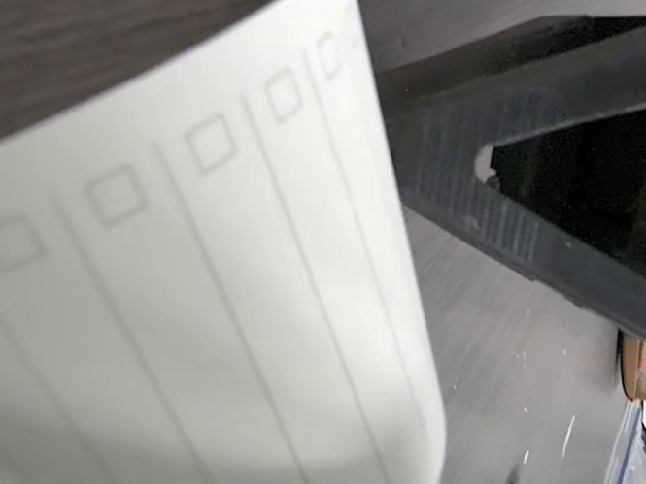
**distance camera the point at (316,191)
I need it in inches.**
3.1 in

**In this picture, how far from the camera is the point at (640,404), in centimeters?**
78.3 cm

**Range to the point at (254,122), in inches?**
2.7 in

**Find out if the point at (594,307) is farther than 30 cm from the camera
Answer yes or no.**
No

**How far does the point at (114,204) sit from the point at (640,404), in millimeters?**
839 mm

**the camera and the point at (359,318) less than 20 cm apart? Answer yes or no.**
Yes

